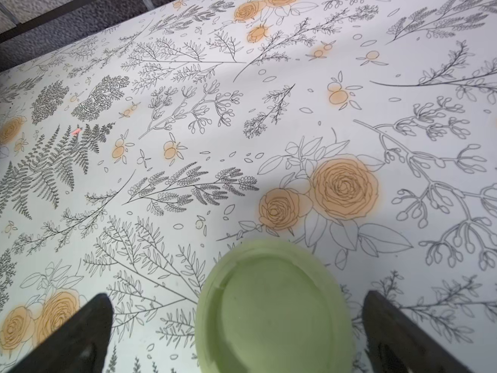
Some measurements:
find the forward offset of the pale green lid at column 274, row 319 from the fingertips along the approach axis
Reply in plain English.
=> Approx. 2.3 centimeters.
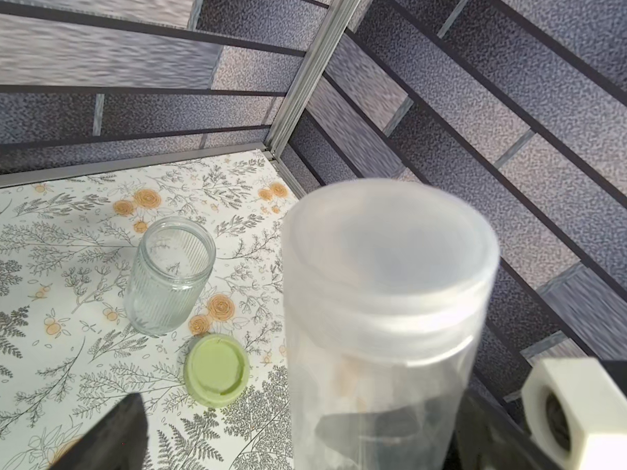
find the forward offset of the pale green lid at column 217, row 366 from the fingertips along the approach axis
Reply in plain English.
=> Approx. 23.9 centimeters.
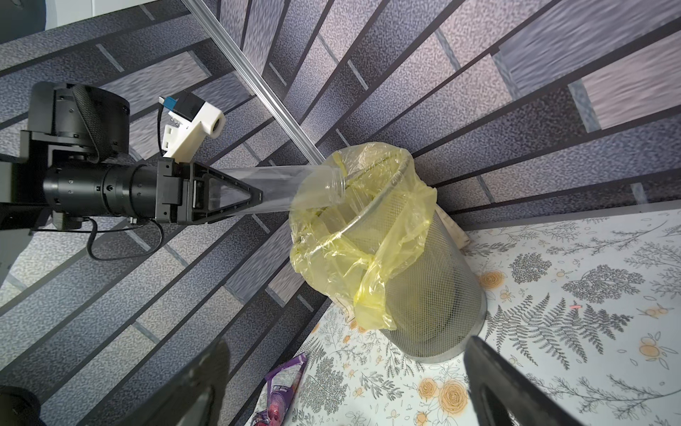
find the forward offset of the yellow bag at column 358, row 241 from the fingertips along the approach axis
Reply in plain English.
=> Approx. 18.2 centimeters.
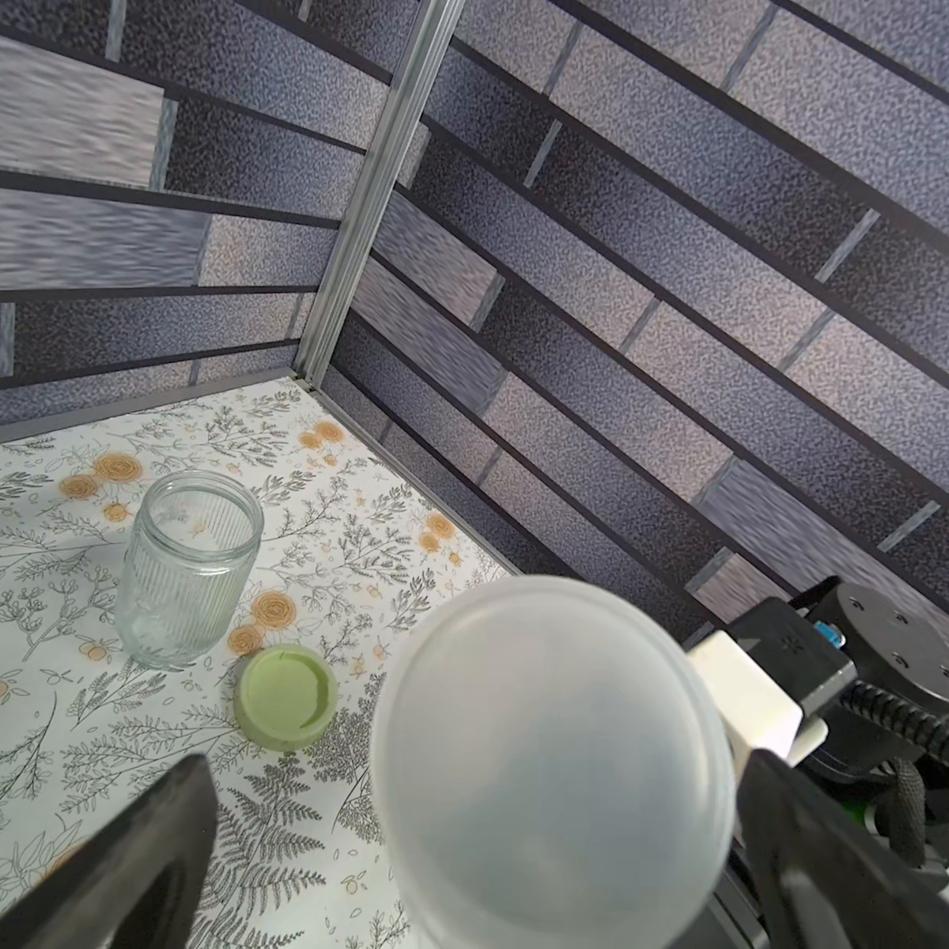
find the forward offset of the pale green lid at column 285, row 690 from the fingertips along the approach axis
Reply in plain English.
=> Approx. 25.0 centimeters.
